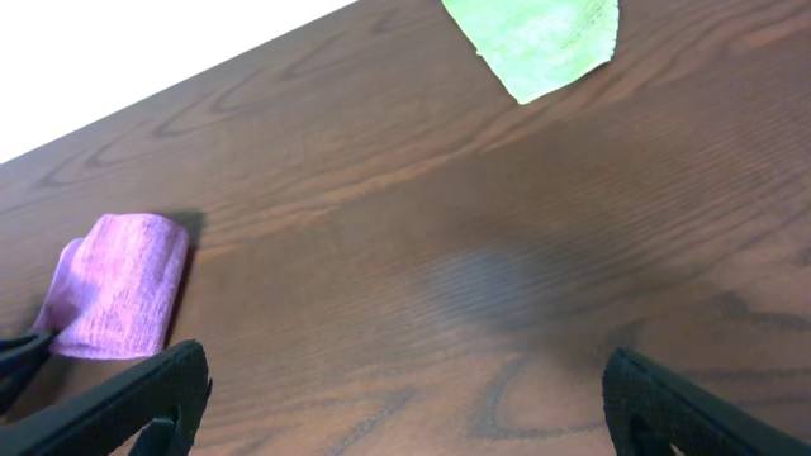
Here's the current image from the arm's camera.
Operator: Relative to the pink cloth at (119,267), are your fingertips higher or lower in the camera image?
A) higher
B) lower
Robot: B
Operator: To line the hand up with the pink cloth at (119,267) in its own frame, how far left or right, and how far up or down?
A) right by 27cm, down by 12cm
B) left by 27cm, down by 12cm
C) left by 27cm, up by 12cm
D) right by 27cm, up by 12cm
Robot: B
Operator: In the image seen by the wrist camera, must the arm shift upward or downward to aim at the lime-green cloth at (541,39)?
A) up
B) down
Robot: A
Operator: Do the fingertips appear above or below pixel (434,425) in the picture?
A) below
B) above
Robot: B
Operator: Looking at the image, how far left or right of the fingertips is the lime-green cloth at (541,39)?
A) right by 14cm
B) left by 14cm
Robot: A
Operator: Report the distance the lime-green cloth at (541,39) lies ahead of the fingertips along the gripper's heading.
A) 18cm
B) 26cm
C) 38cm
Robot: C
